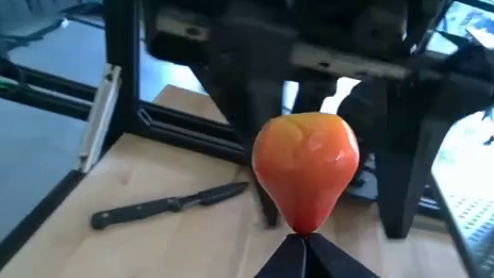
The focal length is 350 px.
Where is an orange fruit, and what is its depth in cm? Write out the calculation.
Position in the image: (307, 170)
Edge pixels: (268, 193), (353, 132)
Apparent size = √((353 − 268)² + (193 − 132)²) = 105 px
Actual size ≈ 3.0 cm
Depth = focal length × actual size ÷ apparent size = 350 × 3.0 ÷ 105 = 10.0 cm
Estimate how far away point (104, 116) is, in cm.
47.8
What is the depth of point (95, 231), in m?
0.400
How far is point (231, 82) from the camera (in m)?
0.154
